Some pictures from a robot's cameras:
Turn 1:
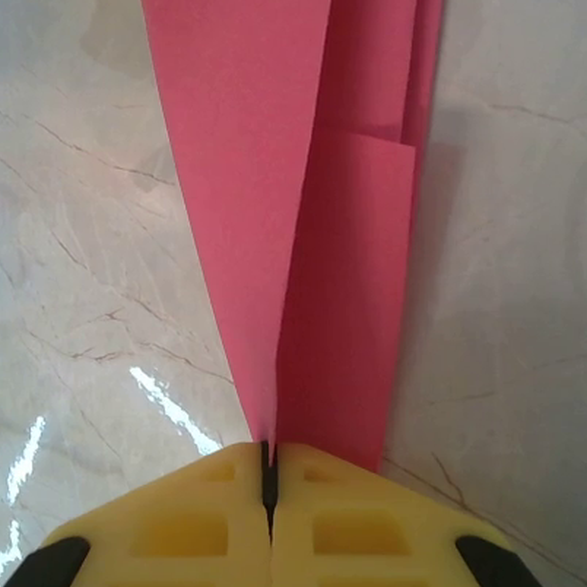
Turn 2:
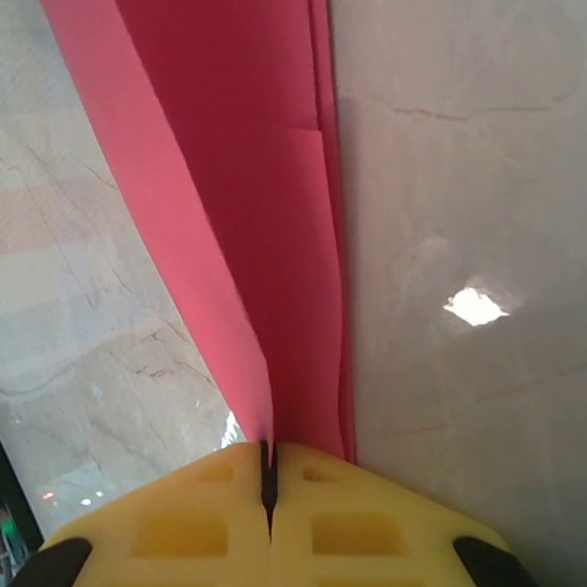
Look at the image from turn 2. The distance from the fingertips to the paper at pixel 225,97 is 2.3 inches.
